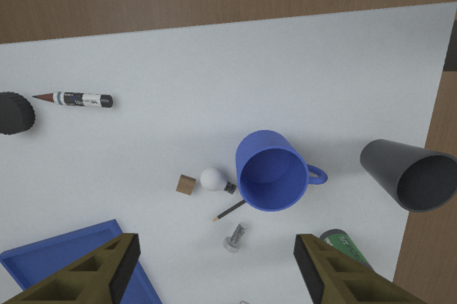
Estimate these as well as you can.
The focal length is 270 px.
Estimate how much forward motion is left before the fingertips draw even with the cap at x=7, y=113. I need it in cm. Number only.
28.9

how far forward must the claw go to be level with the cup at x=418, y=180
I need it in cm. Number only.
23.6

Would you say the cup at x=418, y=180 is left or right of the gripper?
right

How far would my fingertips travel in a straight line to get to the bolt at x=234, y=239 (cm)? Number only.
34.6

